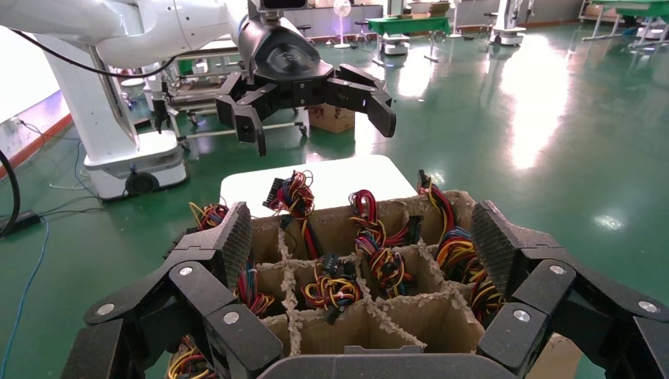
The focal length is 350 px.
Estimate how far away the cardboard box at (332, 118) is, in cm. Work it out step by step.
True size ≈ 41.8 cm
Edge pixels: (309, 113), (354, 124)
Size in the image = √((354 - 309)² + (124 - 113)²) = 46 px
Depth = focal length · true size / size in the image = 350 · 41.8 / 46 = 318.0 cm
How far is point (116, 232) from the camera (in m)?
2.030
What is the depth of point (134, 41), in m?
0.512
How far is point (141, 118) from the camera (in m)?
3.437
